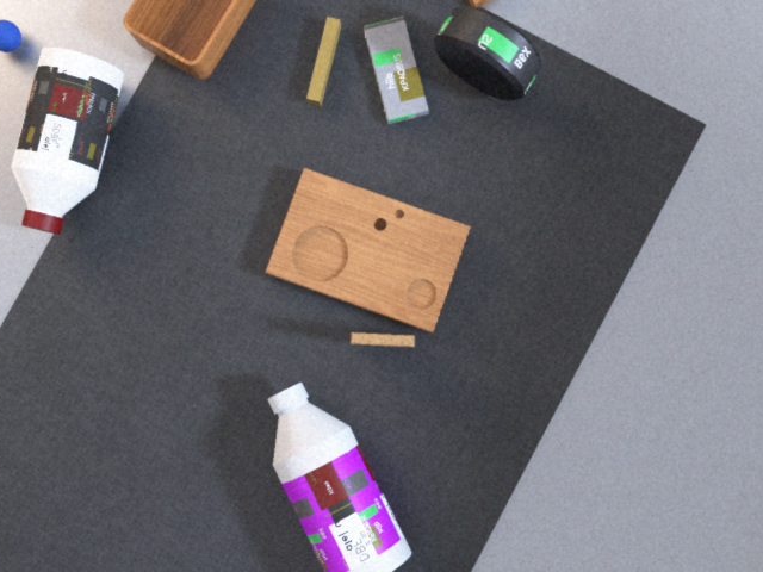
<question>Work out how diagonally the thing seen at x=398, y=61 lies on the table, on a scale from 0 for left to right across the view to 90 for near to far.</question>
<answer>Approx. 76°.</answer>
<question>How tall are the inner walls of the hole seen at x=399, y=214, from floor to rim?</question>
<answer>Approx. 4 millimetres.</answer>
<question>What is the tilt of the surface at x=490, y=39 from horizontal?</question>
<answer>Approx. 0°.</answer>
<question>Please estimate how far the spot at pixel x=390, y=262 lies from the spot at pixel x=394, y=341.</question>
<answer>Approx. 77 millimetres.</answer>
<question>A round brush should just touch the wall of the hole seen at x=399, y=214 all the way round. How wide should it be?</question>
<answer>Approx. 8 millimetres.</answer>
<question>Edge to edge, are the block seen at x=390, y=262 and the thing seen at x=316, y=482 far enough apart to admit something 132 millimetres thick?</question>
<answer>No.</answer>
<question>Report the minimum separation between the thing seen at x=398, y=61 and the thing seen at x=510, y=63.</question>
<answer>Approx. 21 millimetres.</answer>
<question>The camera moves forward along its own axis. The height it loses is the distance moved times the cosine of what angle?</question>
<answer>Approx. 4°.</answer>
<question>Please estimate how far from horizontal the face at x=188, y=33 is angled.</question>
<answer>Approx. 0°.</answer>
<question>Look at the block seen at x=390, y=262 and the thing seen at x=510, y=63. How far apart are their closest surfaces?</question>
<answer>Approx. 108 millimetres.</answer>
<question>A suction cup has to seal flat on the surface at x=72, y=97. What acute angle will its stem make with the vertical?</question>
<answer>Approx. 19°.</answer>
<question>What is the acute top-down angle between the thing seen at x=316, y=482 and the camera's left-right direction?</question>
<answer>Approx. 63°.</answer>
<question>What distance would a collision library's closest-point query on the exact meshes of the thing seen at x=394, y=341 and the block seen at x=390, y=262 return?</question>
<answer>Approx. 8 millimetres.</answer>
